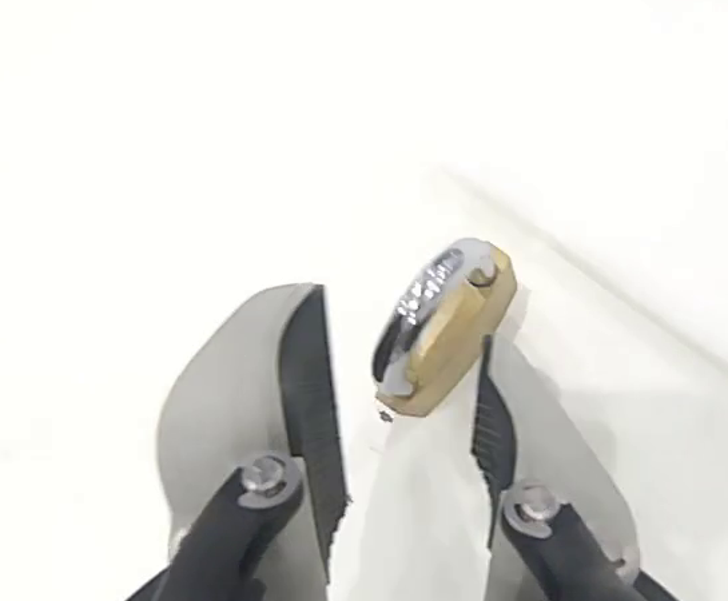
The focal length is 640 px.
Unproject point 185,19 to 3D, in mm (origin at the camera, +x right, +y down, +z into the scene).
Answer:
(-58, -92, 219)

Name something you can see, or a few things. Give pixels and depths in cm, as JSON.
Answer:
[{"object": "small brass padlock", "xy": [444, 339], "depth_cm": 14.9}]

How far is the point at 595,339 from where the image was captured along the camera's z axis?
164 mm

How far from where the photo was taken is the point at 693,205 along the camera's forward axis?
0.533ft

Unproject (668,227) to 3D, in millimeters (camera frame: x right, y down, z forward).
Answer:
(80, -19, 164)

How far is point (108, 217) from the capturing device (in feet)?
0.706

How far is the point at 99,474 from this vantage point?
0.661ft

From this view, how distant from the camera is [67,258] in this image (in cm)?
21.7

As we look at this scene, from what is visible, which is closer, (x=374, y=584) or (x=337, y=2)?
(x=374, y=584)

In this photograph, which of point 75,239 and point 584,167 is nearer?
point 584,167

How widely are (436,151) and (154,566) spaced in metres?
0.149

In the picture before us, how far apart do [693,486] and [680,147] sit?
0.089 metres

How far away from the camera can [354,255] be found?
188 millimetres

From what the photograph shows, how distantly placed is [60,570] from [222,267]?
109mm

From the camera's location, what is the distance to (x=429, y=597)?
16.6cm

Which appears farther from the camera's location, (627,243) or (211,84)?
(211,84)

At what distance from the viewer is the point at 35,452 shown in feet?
0.687

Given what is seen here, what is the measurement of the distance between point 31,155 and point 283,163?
9.5cm
